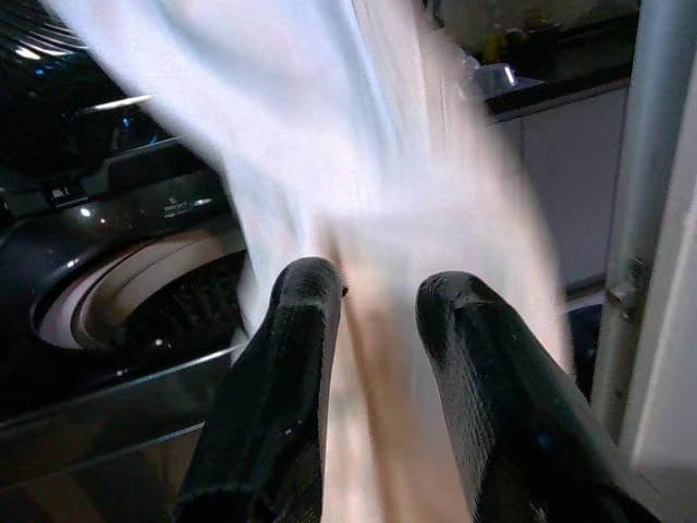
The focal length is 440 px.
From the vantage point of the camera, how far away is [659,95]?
28.1 centimetres

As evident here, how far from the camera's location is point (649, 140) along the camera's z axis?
0.976 feet

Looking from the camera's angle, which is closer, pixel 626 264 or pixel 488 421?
pixel 488 421

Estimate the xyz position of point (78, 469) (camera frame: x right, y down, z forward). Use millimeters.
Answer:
(-214, 174, 354)

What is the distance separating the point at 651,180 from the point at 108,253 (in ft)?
2.340

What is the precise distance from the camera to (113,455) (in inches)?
13.99

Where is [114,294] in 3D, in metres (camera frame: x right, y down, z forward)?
(-0.370, 0.067, 0.708)

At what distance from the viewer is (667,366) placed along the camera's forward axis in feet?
1.193

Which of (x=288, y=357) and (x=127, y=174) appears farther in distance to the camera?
(x=127, y=174)

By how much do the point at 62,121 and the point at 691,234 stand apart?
699mm

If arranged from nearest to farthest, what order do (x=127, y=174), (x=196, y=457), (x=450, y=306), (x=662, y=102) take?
(x=196, y=457)
(x=450, y=306)
(x=662, y=102)
(x=127, y=174)

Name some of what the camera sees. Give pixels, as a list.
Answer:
- hanging white garment (326, 130)

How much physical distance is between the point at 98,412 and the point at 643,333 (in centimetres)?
44.2

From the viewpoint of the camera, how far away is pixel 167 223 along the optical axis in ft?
2.328

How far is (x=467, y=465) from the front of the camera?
71mm

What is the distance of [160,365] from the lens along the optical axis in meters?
0.340

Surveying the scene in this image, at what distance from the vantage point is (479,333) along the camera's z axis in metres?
0.072

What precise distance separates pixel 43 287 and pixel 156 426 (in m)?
0.399
